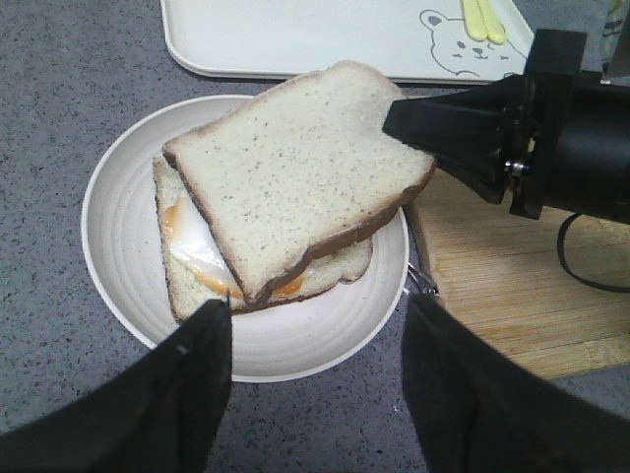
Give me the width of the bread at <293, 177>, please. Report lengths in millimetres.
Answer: 108 millimetres
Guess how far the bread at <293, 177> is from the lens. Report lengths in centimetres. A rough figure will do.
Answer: 26 centimetres from the camera.
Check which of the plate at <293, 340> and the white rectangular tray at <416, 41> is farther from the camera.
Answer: Looks like the white rectangular tray.
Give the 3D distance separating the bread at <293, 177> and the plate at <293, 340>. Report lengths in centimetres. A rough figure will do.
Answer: ~10 centimetres
